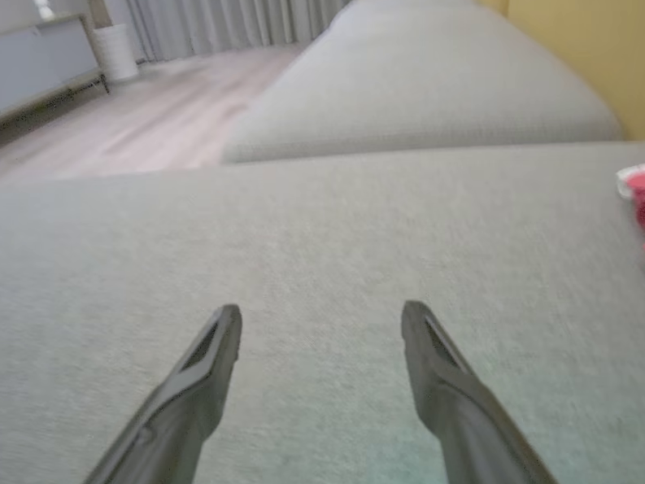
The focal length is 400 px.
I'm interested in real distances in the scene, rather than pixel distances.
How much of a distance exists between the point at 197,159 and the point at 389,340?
149.9 centimetres

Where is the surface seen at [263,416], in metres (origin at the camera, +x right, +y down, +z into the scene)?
(-0.025, 0.072, 0.158)

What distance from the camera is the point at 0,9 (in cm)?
243.2

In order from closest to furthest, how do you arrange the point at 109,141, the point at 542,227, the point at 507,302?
the point at 507,302, the point at 542,227, the point at 109,141

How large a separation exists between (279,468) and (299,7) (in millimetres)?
3787

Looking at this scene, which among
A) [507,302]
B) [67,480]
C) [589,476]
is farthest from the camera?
[507,302]

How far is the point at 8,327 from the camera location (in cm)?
22.3

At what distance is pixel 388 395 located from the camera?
0.523 ft

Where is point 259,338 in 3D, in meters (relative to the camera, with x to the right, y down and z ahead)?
(-0.031, 0.047, 0.191)

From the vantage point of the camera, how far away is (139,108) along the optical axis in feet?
7.696

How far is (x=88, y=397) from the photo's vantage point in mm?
176

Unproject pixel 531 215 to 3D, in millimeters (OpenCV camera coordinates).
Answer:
(131, -16, 255)

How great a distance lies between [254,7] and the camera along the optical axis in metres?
3.435

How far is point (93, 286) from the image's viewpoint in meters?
0.245

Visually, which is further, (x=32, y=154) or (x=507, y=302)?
(x=32, y=154)

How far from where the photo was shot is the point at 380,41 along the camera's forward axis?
2.923ft

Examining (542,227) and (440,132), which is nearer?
(542,227)

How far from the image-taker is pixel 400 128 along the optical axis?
54.2 centimetres

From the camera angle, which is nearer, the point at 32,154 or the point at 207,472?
the point at 207,472

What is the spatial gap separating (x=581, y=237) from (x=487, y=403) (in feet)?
0.661

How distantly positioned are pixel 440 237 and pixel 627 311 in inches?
3.90

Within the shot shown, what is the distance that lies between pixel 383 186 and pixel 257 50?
141.50 inches

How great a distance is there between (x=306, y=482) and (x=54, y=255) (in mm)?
252
